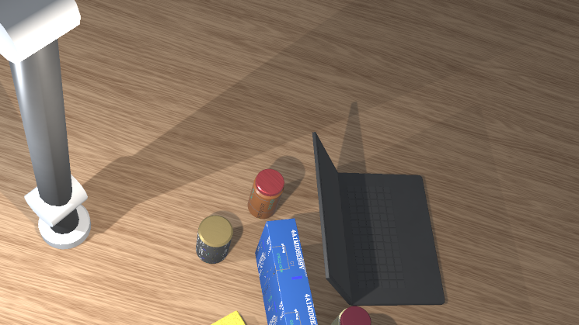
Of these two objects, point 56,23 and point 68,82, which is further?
point 68,82

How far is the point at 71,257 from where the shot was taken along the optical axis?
1347 millimetres

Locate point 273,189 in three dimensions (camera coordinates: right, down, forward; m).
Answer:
(-0.036, 0.060, 1.366)

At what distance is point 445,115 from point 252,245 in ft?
2.233

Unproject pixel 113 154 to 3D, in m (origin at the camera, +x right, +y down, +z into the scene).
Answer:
(-0.419, -0.018, 1.488)

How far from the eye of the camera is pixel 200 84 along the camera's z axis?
5.359ft

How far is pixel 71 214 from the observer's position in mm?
1286

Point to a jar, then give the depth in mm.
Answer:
(266,193), 1361 mm

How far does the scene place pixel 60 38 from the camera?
5.333 feet

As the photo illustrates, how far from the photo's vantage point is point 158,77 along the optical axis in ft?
5.320

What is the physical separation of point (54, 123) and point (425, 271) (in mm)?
920

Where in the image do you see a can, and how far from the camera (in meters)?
(214, 239), 1.310 meters

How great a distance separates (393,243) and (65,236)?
2.452ft

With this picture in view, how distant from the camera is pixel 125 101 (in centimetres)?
156.6

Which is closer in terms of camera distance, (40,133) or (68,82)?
(40,133)

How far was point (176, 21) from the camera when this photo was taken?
1.723 metres

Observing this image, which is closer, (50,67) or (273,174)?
(50,67)

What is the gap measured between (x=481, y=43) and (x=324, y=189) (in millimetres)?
861

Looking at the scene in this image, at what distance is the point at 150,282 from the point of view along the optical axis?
135.2cm

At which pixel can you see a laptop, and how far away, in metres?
[376, 236], 1.491 metres
